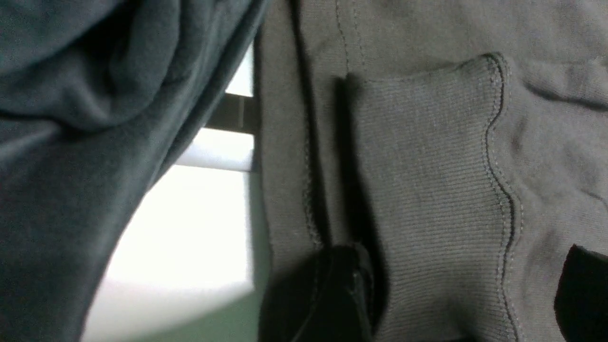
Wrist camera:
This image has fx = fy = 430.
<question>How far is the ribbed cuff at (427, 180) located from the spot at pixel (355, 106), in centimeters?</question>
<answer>3 centimeters.</answer>
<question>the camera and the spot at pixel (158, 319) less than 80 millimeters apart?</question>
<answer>No.</answer>
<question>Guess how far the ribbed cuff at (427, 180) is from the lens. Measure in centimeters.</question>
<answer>14 centimeters.</answer>
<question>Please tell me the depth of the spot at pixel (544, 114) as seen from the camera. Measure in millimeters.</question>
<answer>172 millimeters.</answer>
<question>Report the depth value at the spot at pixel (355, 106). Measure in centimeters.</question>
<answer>14 centimeters.</answer>
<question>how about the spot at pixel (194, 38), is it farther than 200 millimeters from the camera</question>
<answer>No.</answer>
